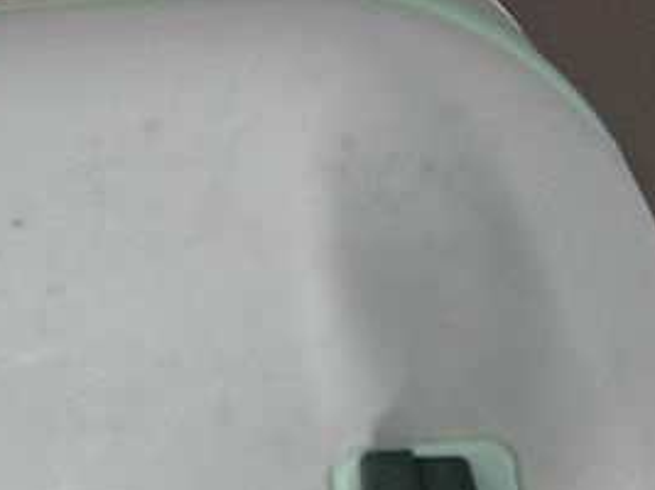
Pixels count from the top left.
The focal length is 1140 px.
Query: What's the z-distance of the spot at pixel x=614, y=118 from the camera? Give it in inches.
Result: 13
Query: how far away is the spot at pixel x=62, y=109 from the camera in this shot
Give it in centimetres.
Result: 16
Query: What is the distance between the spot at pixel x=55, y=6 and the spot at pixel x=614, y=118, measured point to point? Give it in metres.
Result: 0.20
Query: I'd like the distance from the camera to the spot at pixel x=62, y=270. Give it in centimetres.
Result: 17
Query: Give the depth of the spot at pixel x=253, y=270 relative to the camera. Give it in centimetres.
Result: 17
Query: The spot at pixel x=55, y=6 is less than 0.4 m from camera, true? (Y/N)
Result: Y
